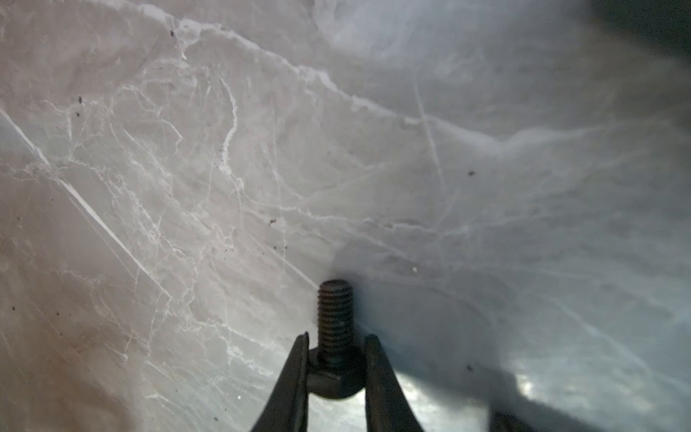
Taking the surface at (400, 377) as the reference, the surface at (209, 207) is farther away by 3 centimeters.
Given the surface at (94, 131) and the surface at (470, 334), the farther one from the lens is the surface at (94, 131).
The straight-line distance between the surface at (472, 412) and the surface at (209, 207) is 14 centimeters.
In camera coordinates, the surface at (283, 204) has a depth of 11 centimeters.
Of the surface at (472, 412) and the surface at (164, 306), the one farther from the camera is the surface at (164, 306).
